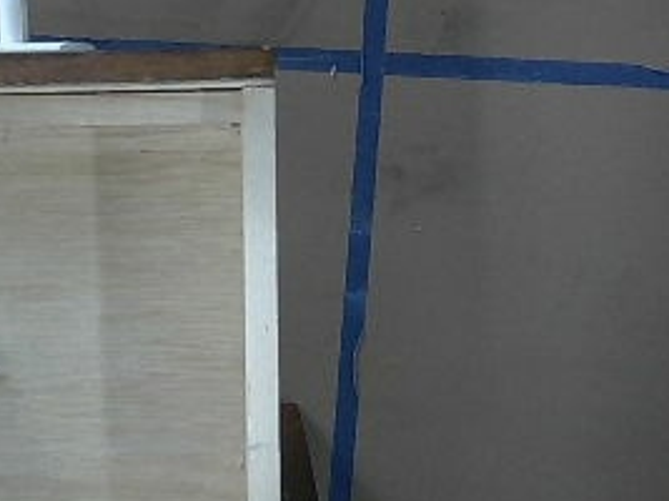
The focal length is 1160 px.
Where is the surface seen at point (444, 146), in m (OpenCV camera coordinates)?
(0.047, -0.045, 0.510)

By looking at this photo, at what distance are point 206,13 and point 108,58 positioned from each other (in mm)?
181

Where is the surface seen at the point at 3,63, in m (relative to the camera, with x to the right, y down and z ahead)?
(-0.091, -0.052, 0.313)

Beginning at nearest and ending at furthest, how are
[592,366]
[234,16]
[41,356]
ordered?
[41,356] < [234,16] < [592,366]

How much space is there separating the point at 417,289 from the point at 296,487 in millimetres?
125

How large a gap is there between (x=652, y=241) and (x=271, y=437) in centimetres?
23.8

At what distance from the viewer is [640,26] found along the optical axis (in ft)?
1.663

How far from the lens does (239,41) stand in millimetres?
494

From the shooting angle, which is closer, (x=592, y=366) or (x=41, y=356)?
(x=41, y=356)

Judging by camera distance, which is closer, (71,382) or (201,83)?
(201,83)

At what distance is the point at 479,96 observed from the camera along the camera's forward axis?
507mm

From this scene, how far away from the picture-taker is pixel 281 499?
0.395m

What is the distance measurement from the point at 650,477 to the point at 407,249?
152 millimetres

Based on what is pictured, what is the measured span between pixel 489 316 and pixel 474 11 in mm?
134

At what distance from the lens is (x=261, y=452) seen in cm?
35.8

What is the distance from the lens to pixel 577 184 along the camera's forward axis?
51.7cm

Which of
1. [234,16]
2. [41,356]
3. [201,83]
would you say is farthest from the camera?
[234,16]

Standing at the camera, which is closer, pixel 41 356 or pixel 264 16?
pixel 41 356

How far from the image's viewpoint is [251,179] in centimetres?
35.1

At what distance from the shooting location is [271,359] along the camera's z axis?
14.23 inches

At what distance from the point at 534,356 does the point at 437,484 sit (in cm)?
7.3

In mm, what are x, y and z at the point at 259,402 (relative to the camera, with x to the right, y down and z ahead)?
(-24, 47, 364)

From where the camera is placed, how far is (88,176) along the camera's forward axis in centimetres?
38.4
